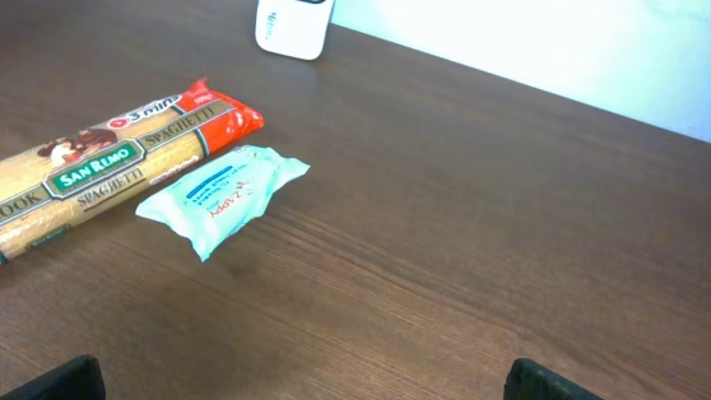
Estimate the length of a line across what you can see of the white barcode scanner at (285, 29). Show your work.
Physical size ≈ 9.1 cm
Edges: (256, 29), (326, 29)
Apparent size = 326 - 256 = 70 px
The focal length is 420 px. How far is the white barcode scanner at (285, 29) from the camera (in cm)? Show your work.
Depth = focal length × physical size / apparent size = 420 × 9.1 / 70 = 54.6 cm
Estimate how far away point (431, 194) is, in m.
0.41
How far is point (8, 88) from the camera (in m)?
0.44
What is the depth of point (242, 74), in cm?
51.0
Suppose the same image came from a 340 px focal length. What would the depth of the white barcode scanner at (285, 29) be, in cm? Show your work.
Depth = focal length × physical size / apparent size = 340 × 9.1 / 70 = 44.2 cm
